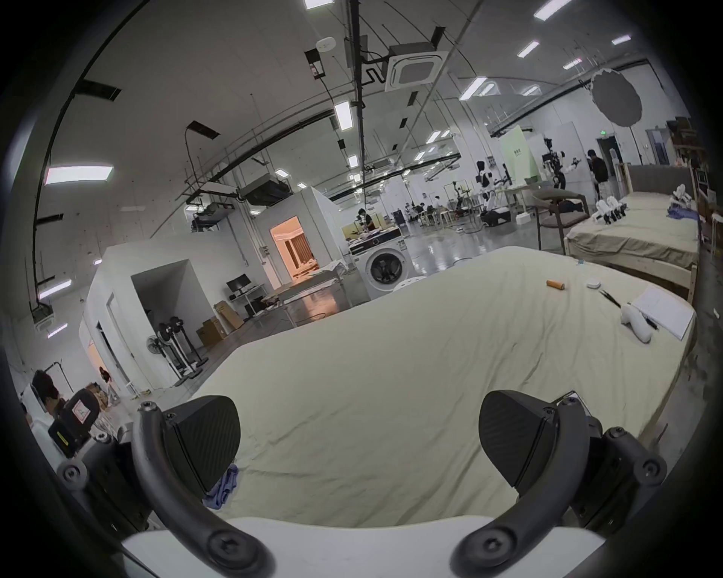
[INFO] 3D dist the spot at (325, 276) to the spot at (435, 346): 5.9 feet.
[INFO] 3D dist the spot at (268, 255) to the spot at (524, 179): 26.4 feet.
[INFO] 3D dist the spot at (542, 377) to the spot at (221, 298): 21.9 feet.
